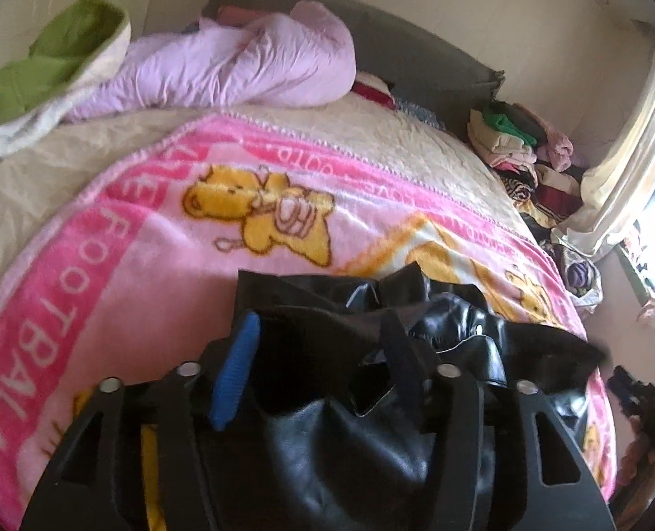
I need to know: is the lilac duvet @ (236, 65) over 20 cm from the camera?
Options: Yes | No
Yes
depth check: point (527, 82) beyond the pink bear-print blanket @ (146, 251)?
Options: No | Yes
Yes
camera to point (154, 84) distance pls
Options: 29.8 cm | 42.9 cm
42.9 cm
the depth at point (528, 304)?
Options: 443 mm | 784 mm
443 mm
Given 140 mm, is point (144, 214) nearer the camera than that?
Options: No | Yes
No
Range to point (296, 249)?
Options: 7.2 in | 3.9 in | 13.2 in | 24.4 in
13.2 in
